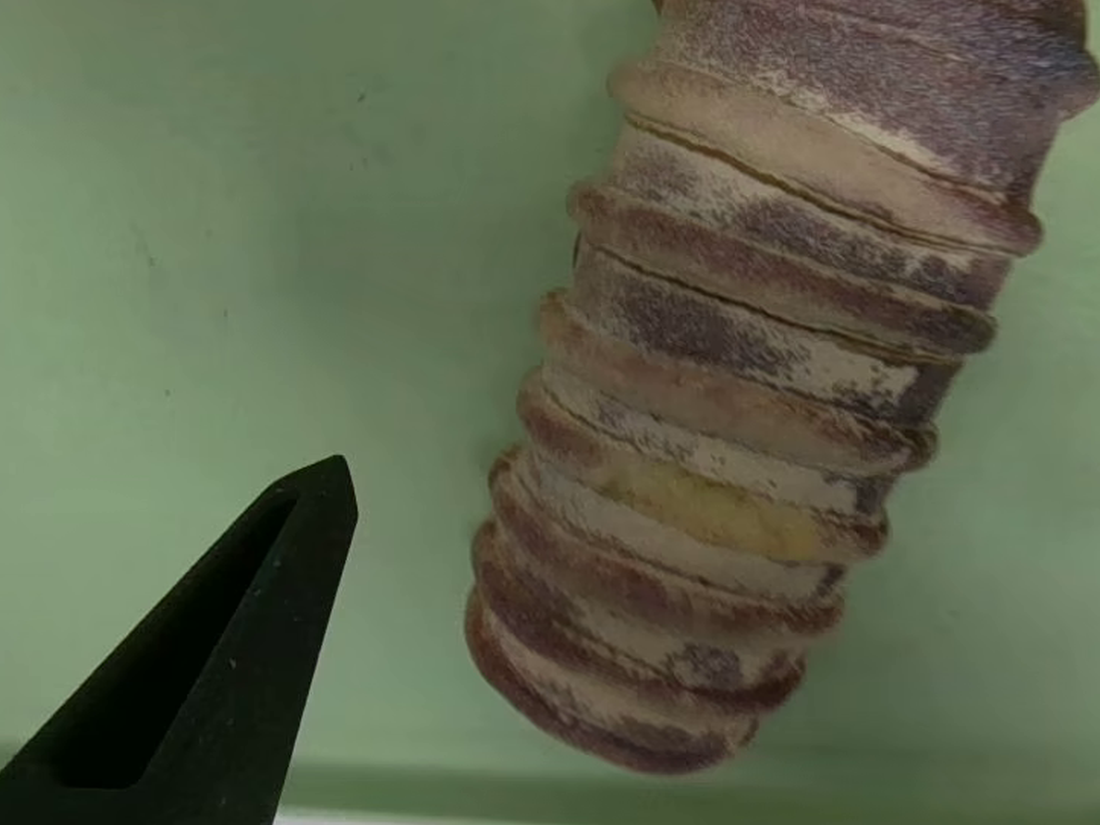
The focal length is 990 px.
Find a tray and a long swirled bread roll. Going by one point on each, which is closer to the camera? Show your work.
Tray: at (120, 232), depth ≈ 20.0 cm
Long swirled bread roll: at (802, 216), depth ≈ 13.3 cm
Comparison: 13.3 < 20.0
Closer: long swirled bread roll
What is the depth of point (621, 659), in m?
0.162
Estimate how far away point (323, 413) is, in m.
0.204
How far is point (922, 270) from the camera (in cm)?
13.8
